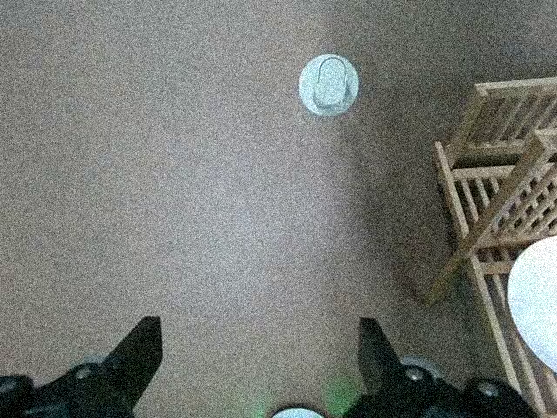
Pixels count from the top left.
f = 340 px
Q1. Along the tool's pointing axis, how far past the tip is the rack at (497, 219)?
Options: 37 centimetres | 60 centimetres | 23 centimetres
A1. 23 centimetres

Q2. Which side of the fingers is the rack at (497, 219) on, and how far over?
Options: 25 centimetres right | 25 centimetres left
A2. 25 centimetres right

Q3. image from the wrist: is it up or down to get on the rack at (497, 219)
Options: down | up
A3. up

